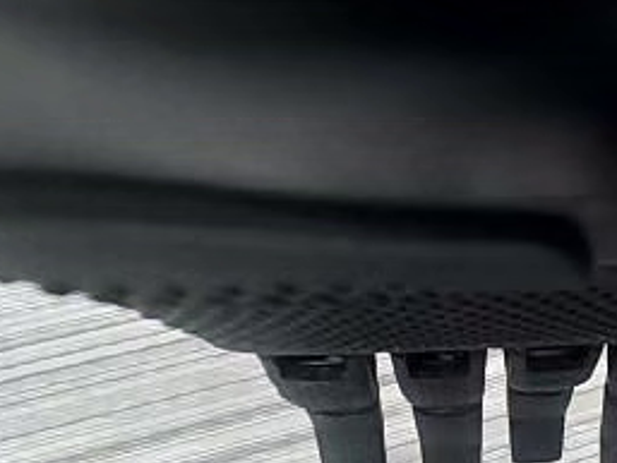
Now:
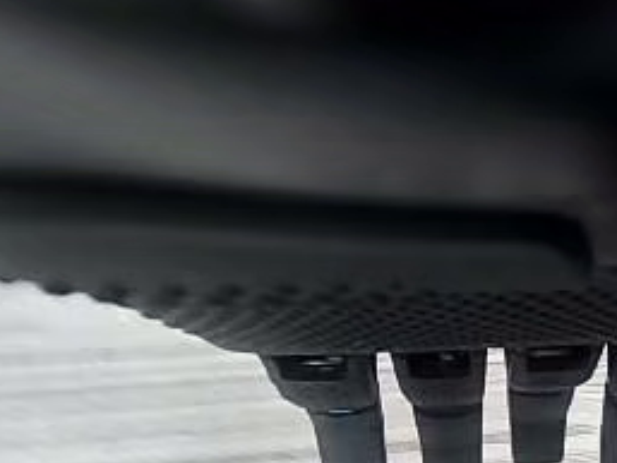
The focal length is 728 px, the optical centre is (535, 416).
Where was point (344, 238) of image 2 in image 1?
on the gripper
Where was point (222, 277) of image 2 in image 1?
on the gripper
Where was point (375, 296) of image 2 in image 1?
on the gripper
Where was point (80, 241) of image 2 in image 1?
on the gripper
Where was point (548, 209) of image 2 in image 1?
on the gripper
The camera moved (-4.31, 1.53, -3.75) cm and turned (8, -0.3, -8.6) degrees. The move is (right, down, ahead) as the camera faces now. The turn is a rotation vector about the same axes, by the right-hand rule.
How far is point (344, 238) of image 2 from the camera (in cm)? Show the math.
Same point in image 1: it moves with the camera, so can't triangulate
Estimated depth ≈ 6.2 cm
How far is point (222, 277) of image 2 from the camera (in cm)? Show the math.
Same point in image 1: it moves with the camera, so can't triangulate
Estimated depth ≈ 6.7 cm
